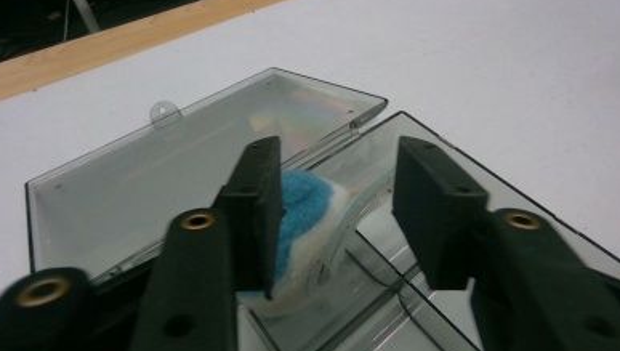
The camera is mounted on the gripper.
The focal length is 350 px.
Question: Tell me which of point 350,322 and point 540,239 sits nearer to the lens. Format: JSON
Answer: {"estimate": "point 540,239"}

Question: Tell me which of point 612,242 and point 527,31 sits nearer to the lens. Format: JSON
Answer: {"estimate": "point 612,242"}

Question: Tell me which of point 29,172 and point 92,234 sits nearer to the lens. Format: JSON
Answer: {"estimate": "point 92,234"}

